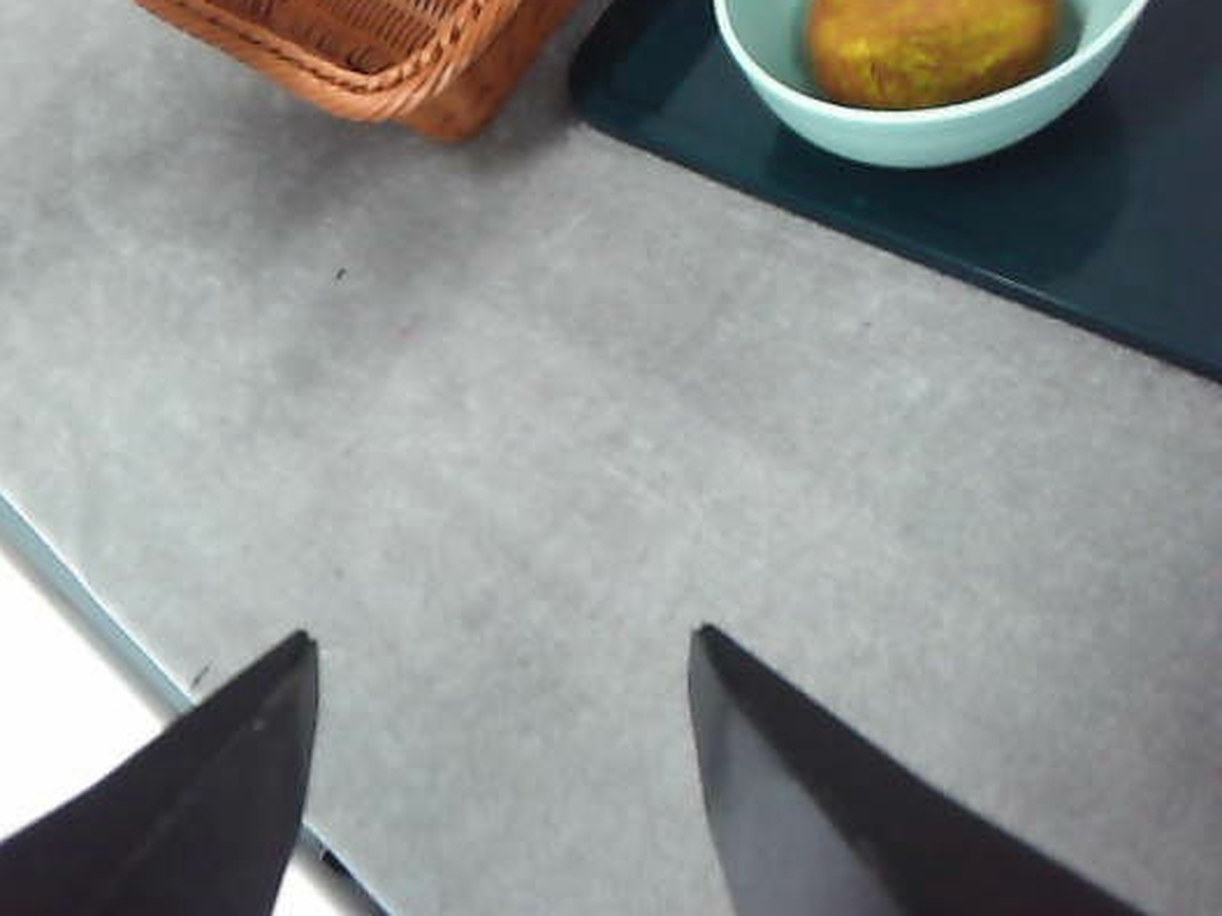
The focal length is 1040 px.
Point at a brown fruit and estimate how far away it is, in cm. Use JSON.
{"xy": [933, 15], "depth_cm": 29.8}
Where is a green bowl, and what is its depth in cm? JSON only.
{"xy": [794, 54], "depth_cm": 34.0}
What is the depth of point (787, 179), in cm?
34.6
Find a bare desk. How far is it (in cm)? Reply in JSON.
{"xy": [504, 462], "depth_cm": 34.8}
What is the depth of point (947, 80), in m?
0.304
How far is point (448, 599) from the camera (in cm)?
33.6
